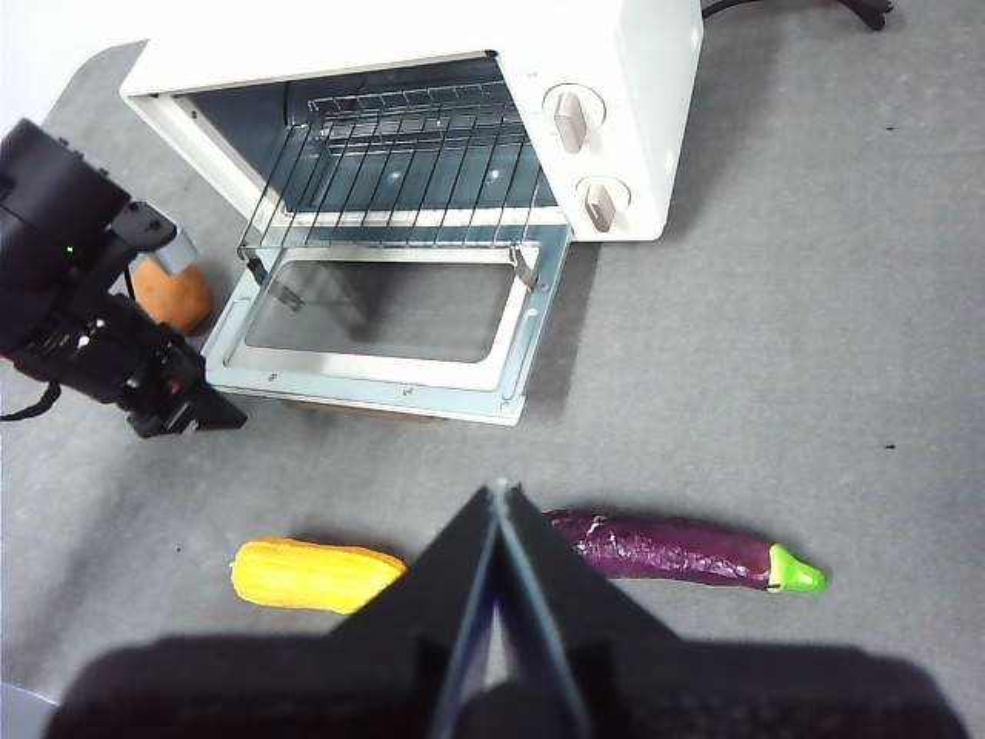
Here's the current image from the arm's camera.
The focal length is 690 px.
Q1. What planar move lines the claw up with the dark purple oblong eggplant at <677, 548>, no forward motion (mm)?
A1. right 96; down 160

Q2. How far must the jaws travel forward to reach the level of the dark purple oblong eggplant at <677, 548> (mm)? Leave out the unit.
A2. 206

